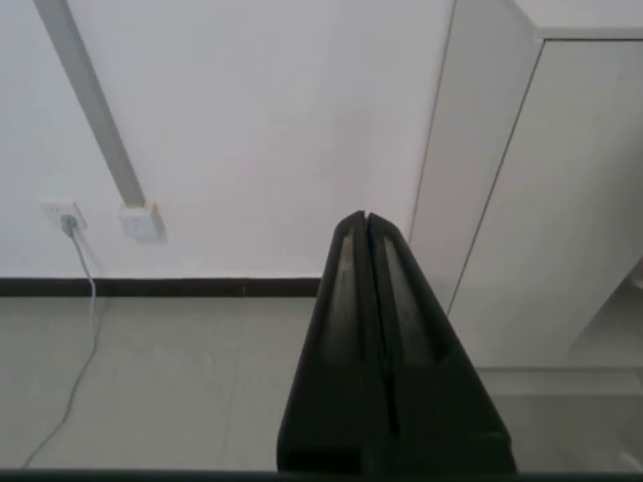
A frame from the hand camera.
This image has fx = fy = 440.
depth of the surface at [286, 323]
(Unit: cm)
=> 105.7 cm
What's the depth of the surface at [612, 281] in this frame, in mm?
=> 634 mm
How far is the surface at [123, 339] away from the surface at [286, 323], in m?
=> 0.378 m
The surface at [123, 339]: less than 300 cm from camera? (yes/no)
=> Yes
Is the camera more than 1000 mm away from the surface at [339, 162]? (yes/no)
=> No
